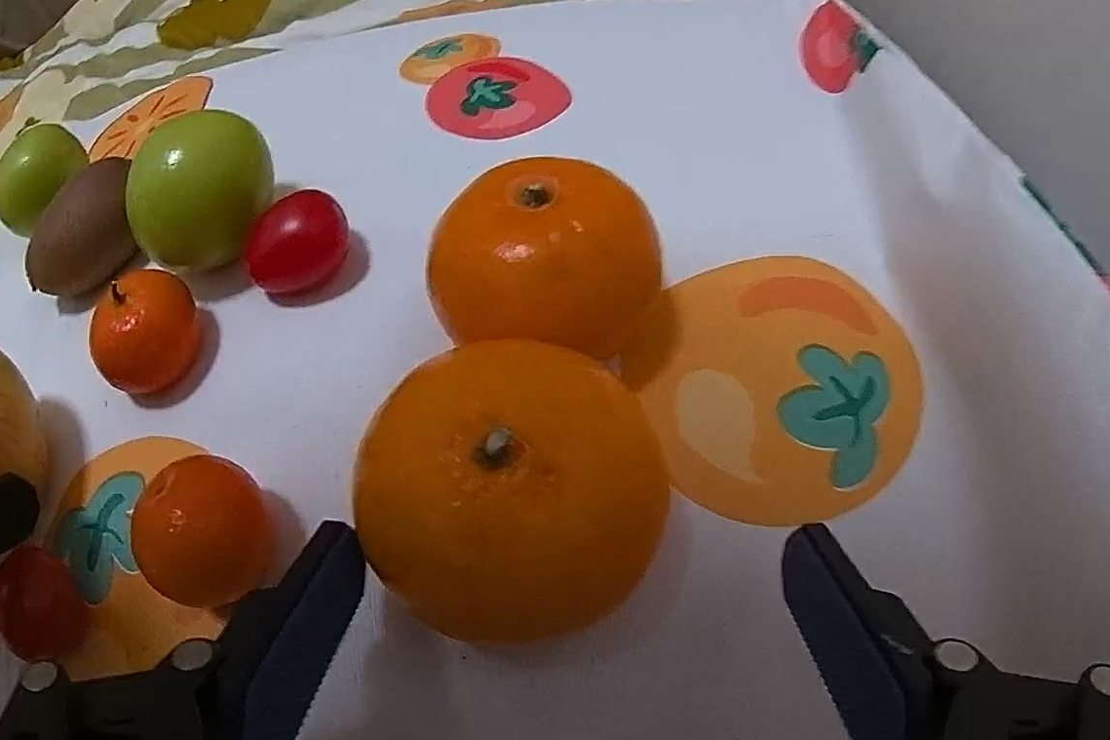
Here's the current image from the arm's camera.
(1) Distance from the orange located at column 510, row 493 to the kiwi located at column 82, row 238 in centimetres? Answer in a sentence.
Solution: A string stretched from the kiwi located at column 82, row 238 to the orange located at column 510, row 493 would measure 19.6 centimetres.
(2) Width of the orange located at column 510, row 493 please. (Unit: centimetres) Answer in a sentence.
Solution: The span of the orange located at column 510, row 493 from edge to edge is 5.8 centimetres.
